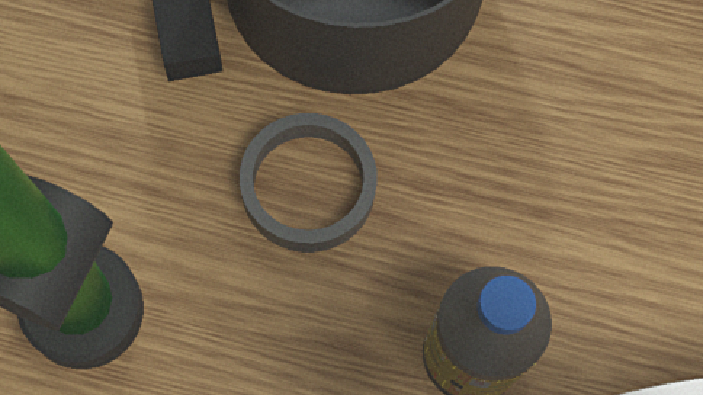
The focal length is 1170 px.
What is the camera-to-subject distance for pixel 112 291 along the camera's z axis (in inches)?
29.96

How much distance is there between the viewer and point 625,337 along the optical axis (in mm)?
800

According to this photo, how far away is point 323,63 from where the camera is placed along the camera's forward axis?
79.9 cm

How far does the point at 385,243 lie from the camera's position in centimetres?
81.4

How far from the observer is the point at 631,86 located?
0.857 metres

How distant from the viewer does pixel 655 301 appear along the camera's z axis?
0.808 metres
